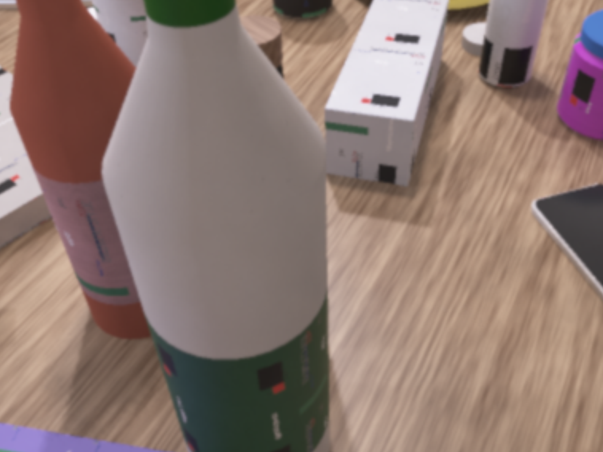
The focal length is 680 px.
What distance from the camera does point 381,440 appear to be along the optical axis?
42.8 centimetres

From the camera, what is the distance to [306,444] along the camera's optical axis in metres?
0.368

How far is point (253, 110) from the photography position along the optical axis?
22.9 centimetres

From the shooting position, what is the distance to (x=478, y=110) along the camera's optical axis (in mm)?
667

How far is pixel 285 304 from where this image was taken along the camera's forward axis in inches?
10.92

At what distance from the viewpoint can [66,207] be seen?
1.307 ft

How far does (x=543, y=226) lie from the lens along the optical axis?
0.550 meters

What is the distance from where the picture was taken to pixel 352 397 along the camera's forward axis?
450 mm

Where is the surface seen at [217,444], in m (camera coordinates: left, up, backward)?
(0.043, -0.111, -0.348)

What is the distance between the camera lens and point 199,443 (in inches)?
14.11

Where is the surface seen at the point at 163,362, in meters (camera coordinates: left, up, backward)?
(0.066, -0.064, -0.323)

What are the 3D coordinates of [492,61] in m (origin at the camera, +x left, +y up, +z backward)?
(-0.191, 0.165, -0.674)
